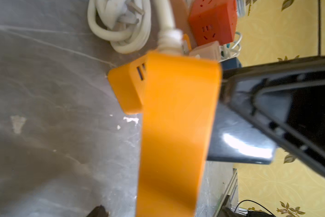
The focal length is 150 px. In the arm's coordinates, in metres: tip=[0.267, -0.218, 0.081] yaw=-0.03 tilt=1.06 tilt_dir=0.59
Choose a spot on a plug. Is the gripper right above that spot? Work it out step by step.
Plug: at (120, 12)
Going straight down, the gripper lands at: (91, 192)
Gap right in the image ≈ -0.003 m
Gap up in the image ≈ 0.137 m
Image right, in the arm's axes = (cos(yaw), sin(yaw)) = (cos(-0.03), sin(-0.03)) = (1.000, -0.030)
Image up, in the arm's axes = (-sin(yaw), cos(yaw)) = (0.030, 1.000)
Move = gap right · image right + gap up · image up = -0.003 · (1.000, -0.030) + 0.137 · (0.030, 1.000) = (0.001, 0.137) m
Goal = tip + move = (0.267, -0.218) + (0.001, 0.137) = (0.268, -0.081) m
Length of the move = √(0.001² + 0.137²) = 0.137 m
Lined up (within 0.02 m)? 0.137 ≥ 0.02, so no
